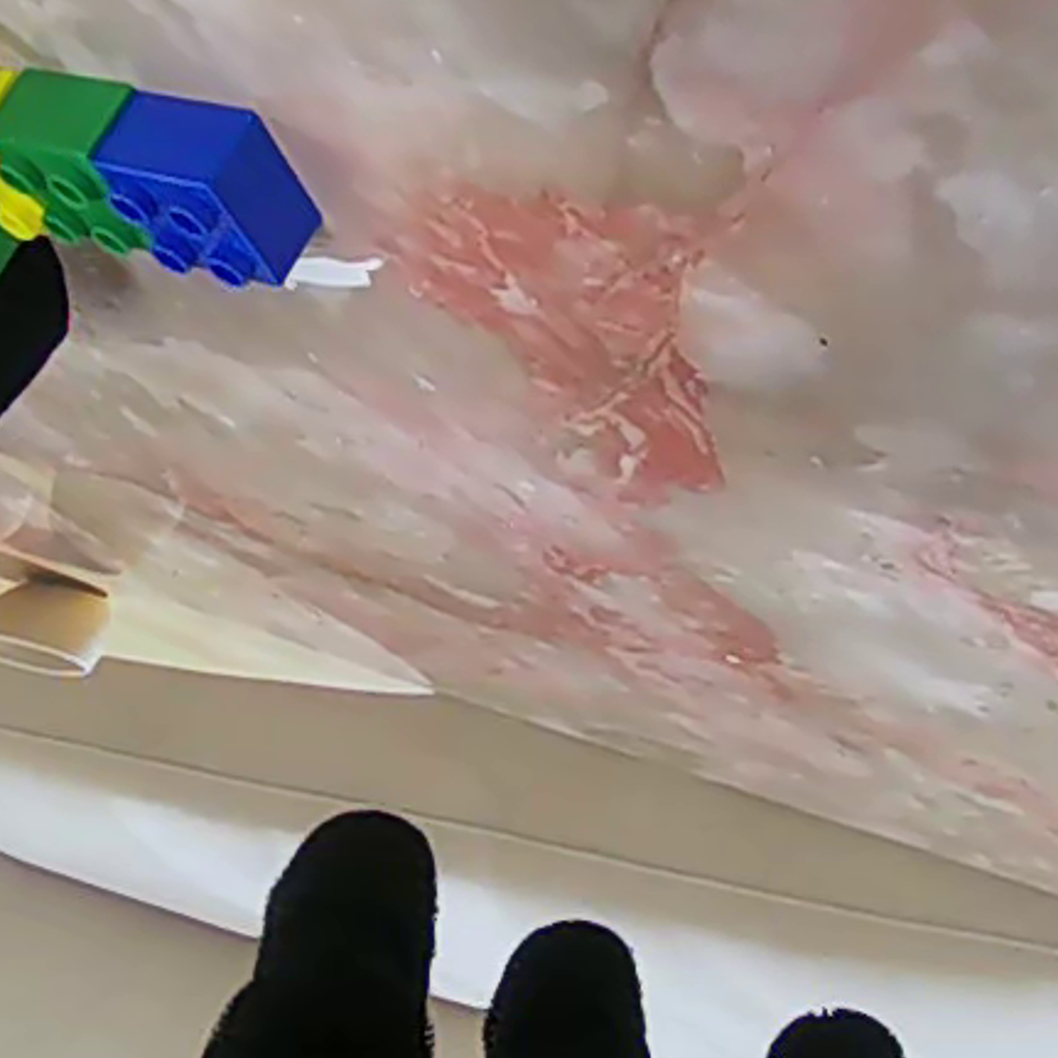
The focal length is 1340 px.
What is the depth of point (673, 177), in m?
0.220
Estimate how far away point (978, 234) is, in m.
0.202
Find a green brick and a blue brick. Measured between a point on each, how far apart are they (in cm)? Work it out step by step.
Green brick: pixel (55, 114), depth ≈ 27.1 cm
Blue brick: pixel (187, 158), depth ≈ 25.6 cm
Gap in the image plane ≈ 3.4 cm
Depth gap = 27.1 - 25.6 = 1.5 cm
Straight-line distance = √(gap in the image plane² + depth gap²) = √(3.4² + 1.5²) = 3.7 cm
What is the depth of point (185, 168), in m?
0.256
